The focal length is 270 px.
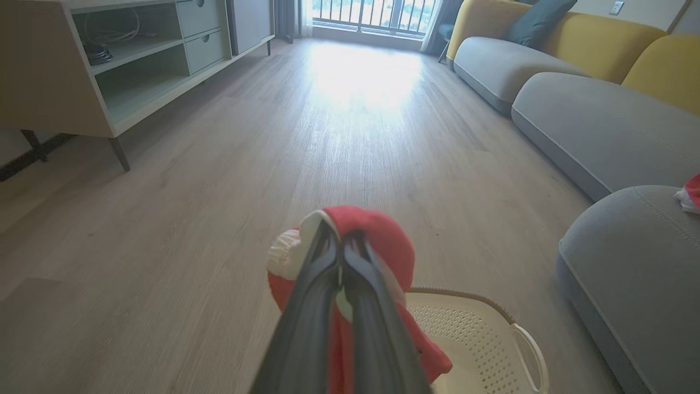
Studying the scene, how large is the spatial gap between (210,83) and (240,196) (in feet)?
4.004

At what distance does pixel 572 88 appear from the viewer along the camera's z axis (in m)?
1.236

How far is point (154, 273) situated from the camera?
0.652 meters

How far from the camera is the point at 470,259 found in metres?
0.783

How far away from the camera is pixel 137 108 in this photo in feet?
3.111

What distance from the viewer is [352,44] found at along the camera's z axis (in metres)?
3.335

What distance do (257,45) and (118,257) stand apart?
180.4 centimetres

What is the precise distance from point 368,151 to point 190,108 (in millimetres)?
984

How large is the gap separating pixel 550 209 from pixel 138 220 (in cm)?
143.2

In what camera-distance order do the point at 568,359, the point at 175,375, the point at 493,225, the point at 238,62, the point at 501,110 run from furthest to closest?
the point at 238,62
the point at 501,110
the point at 493,225
the point at 568,359
the point at 175,375

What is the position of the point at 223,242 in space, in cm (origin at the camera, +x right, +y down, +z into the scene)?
(-34.7, 15.1, 74.8)

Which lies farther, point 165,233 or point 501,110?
point 501,110

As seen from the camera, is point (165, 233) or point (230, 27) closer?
point (165, 233)

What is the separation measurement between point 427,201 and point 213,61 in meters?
1.328

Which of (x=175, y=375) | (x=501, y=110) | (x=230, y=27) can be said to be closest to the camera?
(x=175, y=375)

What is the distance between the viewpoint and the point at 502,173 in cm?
119.3

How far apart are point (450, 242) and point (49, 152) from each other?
1.536m

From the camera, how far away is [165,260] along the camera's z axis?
0.687 metres

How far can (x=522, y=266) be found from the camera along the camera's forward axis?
2.556 ft

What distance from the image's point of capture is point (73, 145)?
105.3 centimetres

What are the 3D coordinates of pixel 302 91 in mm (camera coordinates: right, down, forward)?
(-297, -647, 1775)

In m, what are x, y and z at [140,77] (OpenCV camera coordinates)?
(-0.926, -0.500, 1.168)

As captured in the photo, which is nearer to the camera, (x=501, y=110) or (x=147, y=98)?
(x=147, y=98)
